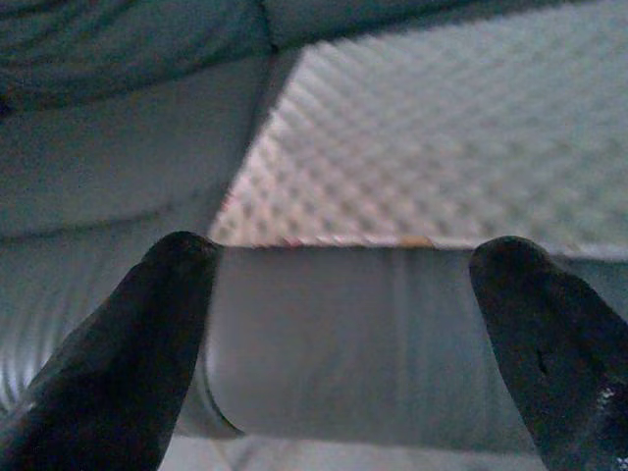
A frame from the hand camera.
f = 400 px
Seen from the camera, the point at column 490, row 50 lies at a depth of 35.2 centimeters.
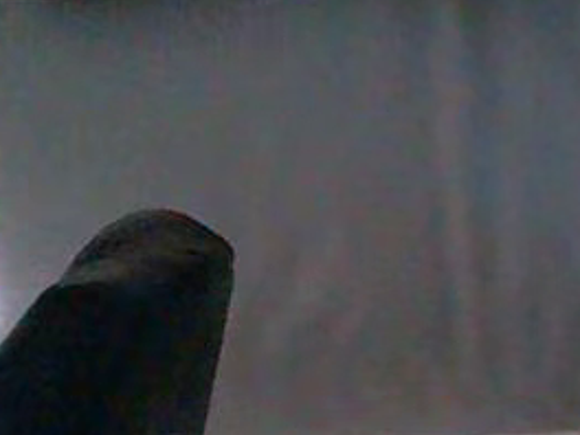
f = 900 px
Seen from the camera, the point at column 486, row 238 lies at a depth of 23.6 centimeters.
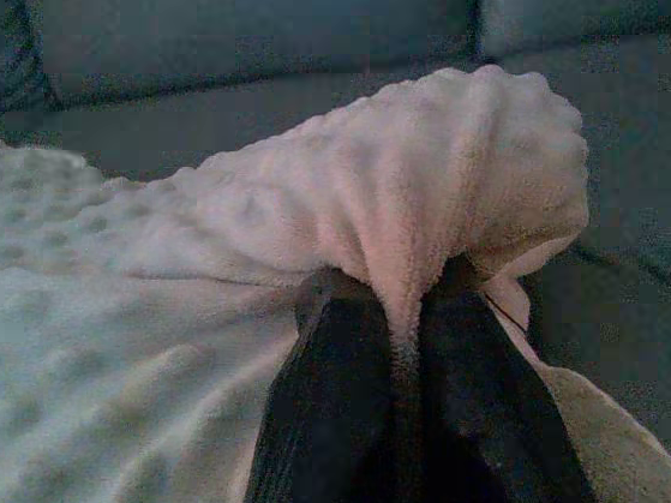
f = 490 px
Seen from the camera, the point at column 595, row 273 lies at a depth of 26.0 centimeters.
